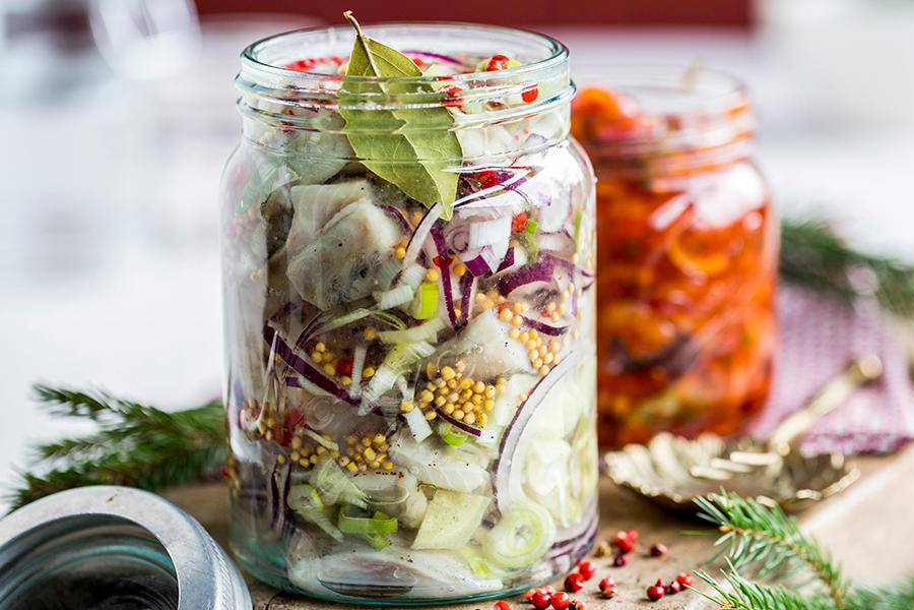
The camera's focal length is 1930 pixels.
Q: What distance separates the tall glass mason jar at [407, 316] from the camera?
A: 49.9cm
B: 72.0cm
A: A
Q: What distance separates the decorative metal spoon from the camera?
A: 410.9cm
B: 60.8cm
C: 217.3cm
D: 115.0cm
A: B
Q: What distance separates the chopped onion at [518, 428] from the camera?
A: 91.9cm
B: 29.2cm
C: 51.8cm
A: C
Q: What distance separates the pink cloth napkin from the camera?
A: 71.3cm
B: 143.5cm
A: A
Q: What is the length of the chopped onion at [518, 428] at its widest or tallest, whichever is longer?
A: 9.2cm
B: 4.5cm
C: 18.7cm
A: B
